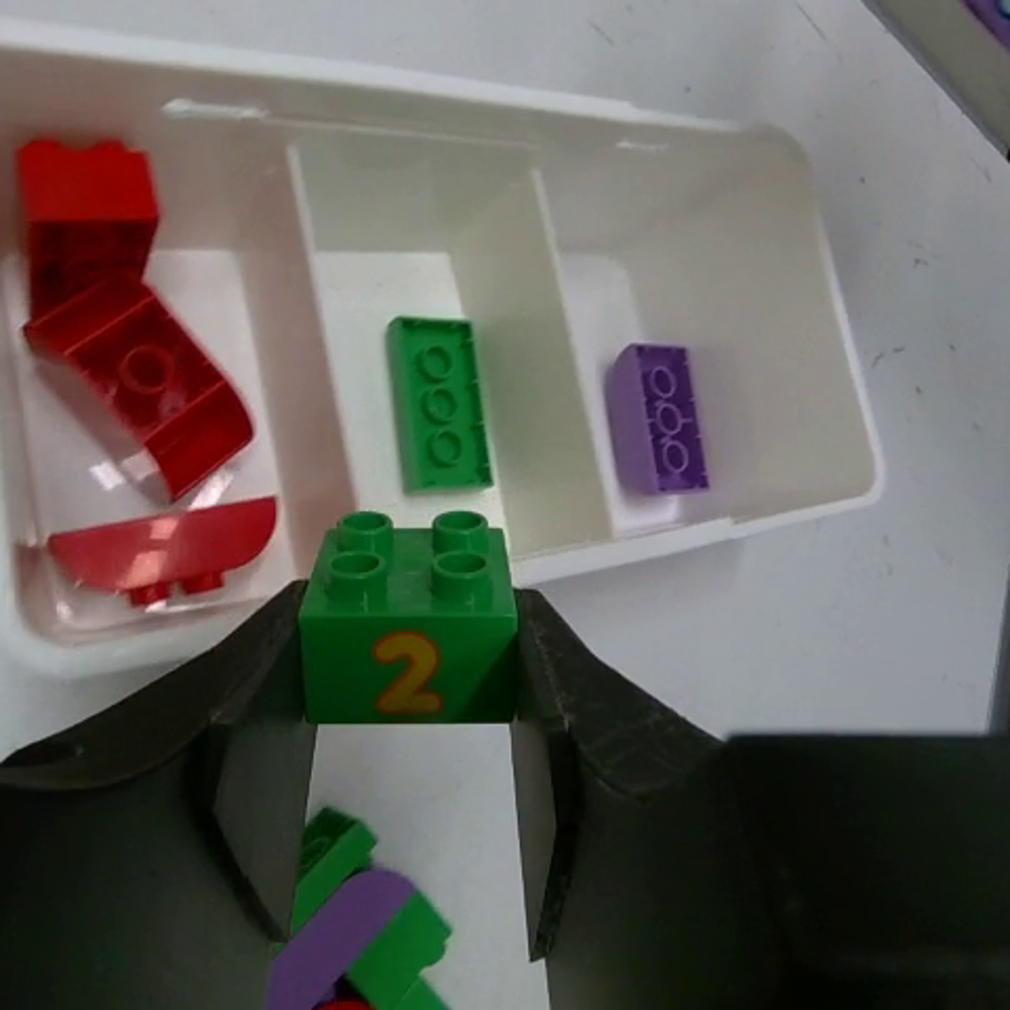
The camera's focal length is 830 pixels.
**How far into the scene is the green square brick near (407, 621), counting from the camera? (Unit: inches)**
4.6 inches.

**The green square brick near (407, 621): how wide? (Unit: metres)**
0.032 metres.

